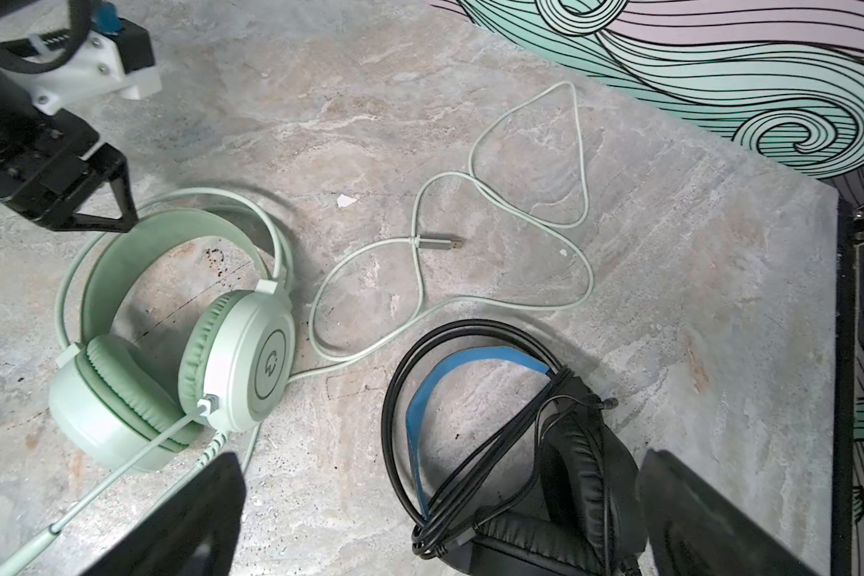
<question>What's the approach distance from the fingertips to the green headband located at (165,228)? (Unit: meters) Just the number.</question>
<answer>0.29</answer>
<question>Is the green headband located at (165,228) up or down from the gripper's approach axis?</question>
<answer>down</answer>
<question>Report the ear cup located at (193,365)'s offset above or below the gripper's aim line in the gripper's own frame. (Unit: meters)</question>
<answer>down 0.11</answer>
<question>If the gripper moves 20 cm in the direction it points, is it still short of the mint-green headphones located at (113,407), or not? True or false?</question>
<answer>false</answer>
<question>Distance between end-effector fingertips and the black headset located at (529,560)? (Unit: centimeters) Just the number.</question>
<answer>22</answer>
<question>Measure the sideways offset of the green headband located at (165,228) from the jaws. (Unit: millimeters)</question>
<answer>left 259</answer>
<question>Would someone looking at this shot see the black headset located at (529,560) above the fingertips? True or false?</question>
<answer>false</answer>
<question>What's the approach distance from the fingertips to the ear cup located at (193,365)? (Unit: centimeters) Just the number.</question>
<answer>16</answer>
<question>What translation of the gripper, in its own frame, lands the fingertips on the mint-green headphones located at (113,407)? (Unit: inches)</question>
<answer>left 9, down 5, forward 5</answer>
